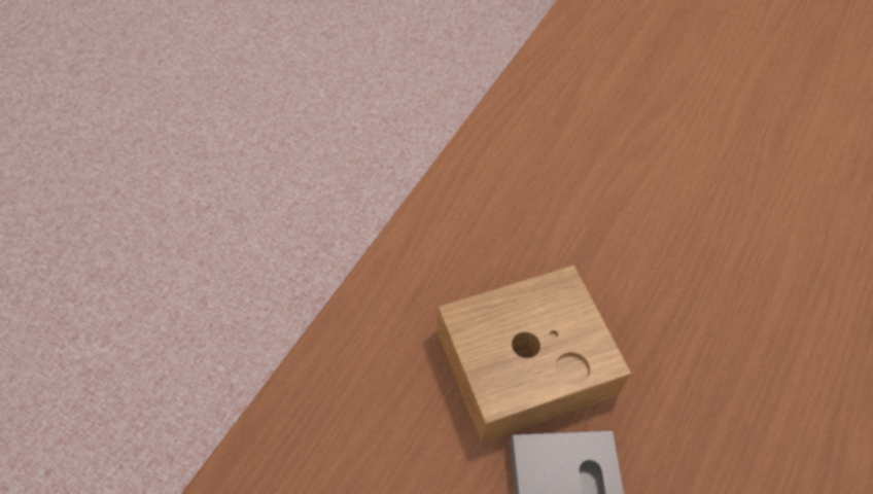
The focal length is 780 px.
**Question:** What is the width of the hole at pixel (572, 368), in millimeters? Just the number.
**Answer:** 29

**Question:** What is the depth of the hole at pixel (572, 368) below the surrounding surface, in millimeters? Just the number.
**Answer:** 6

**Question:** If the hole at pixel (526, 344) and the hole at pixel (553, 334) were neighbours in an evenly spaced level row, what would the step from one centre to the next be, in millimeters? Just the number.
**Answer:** 27

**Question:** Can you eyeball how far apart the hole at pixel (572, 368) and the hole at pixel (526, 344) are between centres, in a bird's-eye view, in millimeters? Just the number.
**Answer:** 43

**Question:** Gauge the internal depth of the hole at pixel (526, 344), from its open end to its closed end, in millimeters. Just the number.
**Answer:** 31

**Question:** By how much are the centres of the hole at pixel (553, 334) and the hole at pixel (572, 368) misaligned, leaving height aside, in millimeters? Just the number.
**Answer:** 34

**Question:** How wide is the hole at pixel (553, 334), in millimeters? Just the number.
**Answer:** 8

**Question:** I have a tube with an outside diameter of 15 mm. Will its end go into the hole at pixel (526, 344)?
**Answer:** yep

